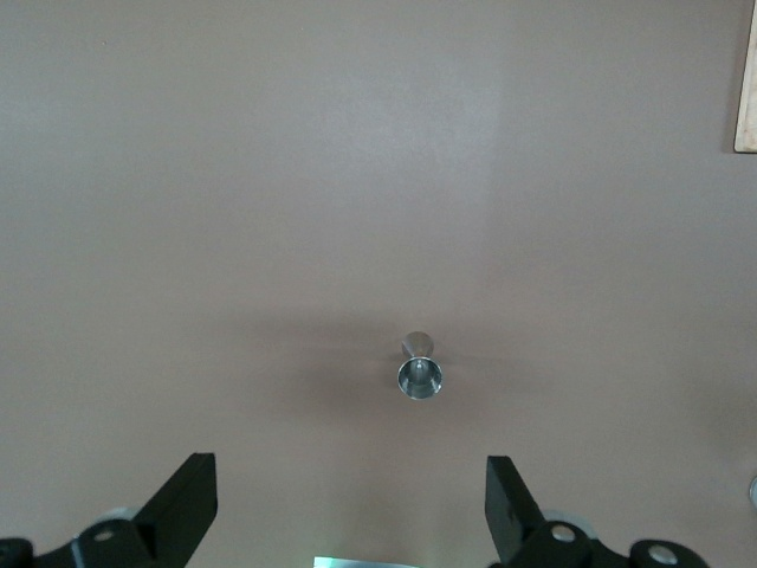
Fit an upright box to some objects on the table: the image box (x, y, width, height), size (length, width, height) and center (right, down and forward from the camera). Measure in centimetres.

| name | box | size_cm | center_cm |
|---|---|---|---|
| silver metal jigger | [397, 331, 47, 69] | [5.0, 4.8, 9.7] | [4.8, 9.5, 55.7] |

